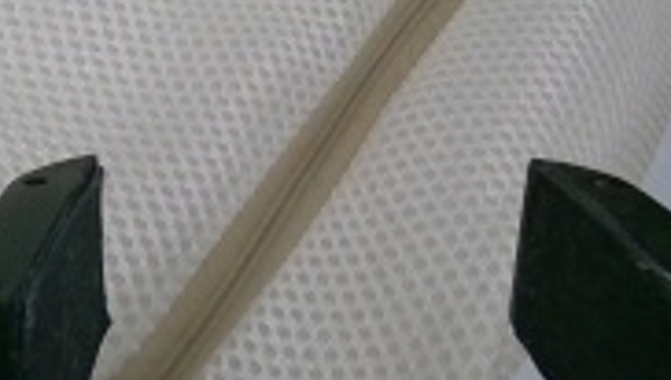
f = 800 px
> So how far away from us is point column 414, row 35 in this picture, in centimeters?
20.9 cm
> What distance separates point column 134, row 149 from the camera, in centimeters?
16.5 cm
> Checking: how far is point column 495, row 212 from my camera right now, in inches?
7.7 in
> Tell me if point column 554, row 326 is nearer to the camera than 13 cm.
yes
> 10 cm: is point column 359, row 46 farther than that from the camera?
yes
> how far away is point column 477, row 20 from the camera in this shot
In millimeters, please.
220 mm
